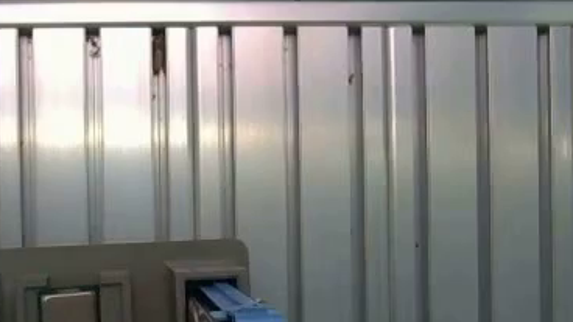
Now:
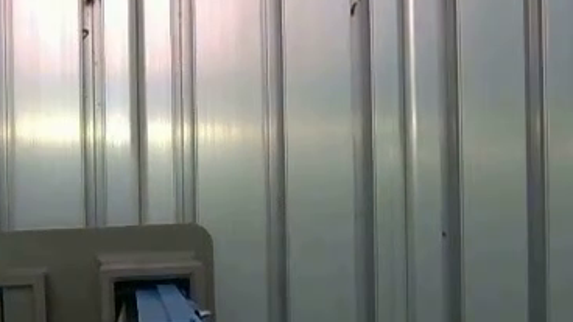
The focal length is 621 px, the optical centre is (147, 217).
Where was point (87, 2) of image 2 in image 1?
[155, 74]
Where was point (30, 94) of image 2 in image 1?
[115, 140]
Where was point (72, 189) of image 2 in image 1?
[146, 211]
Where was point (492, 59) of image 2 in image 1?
[452, 116]
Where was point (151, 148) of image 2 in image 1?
[203, 182]
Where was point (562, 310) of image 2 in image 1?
[504, 300]
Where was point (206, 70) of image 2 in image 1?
[242, 123]
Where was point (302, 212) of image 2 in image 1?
[313, 228]
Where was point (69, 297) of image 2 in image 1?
[145, 290]
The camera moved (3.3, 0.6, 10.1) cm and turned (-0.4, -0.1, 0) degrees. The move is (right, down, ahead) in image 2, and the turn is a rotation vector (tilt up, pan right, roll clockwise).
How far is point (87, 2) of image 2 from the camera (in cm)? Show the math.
In image 1: (155, 74)
Lens distortion: small
Without the rotation = (155, 74) rotated by (0.4, 0.1, 0) degrees = (156, 69)
Parallax in x = 156 - 87 = 69 px
Pixels from centre = 156 - 147 = 9 px
Depth = (focal length · move right - pixels from centre · move ahead) / parallax = (621 · 3.3 - 9 · 10.1) / 69 = (2049.3 - 90.9) / 69 = 1958.4 / 69 = 28.4 cm
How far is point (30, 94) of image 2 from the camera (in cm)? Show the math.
In image 1: (115, 140)
Lens distortion: small
Without the rotation = (115, 140) rotated by (0.4, 0.1, 0) degrees = (116, 136)
Parallax in x = 116 - 30 = 86 px
Pixels from centre = 116 - 147 = -31 px
Depth = (focal length · move right - pixels from centre · move ahead) / parallax = (621 · 3.3 - (-31) · 10.1) / 86 = (2049.3 - (-313.1)) / 86 = 2362.4 / 86 = 27.5 cm
